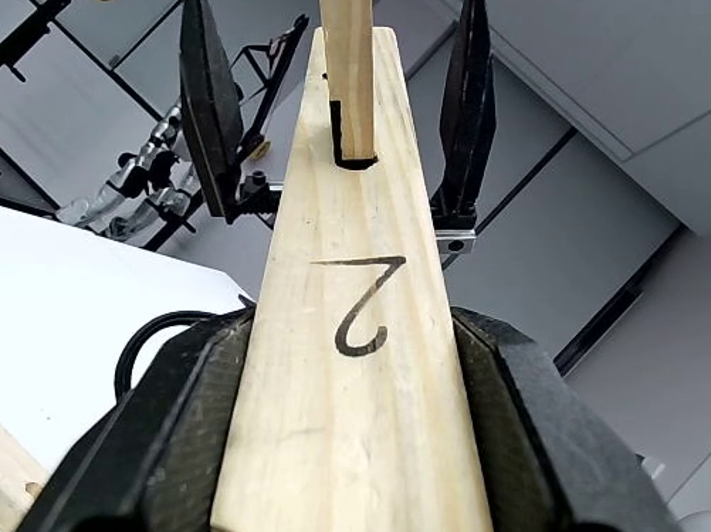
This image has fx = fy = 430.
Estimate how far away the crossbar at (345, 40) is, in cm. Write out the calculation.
Real span ≈ 1.1 cm
Edge pixels: (325, 41), (372, 40)
Apparent span = √((372 − 325)² + (41 − 40)²) = 47 px
Distance from the camera = focal length × real span / apparent span = 430 × 1.1 / 47 = 10.1 cm
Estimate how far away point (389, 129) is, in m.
0.143
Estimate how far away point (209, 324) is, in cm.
8.5
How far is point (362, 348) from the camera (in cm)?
8.7
